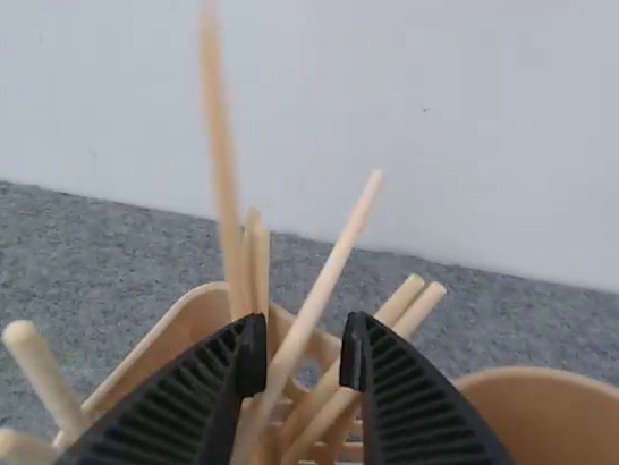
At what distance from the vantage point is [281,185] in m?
0.38

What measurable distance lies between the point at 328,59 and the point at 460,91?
84 millimetres

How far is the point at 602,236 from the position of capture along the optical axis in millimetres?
374

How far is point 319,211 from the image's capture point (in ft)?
1.28

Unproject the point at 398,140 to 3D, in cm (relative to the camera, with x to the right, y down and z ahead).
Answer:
(5.9, -6.2, 34.5)

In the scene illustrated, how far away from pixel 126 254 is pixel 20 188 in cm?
10.7

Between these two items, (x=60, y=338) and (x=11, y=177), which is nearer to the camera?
(x=60, y=338)

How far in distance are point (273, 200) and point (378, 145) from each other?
3.54 inches

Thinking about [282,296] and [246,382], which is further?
[282,296]

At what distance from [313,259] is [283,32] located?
6.19 inches

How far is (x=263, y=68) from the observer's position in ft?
1.06

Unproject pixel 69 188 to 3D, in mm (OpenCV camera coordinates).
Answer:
(-189, -34, 402)

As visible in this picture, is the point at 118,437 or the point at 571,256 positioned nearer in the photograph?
the point at 118,437

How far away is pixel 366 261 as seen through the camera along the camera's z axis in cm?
37.9

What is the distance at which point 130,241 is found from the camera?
35.9cm

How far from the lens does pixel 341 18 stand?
0.30 meters

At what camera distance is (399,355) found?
4.23 inches
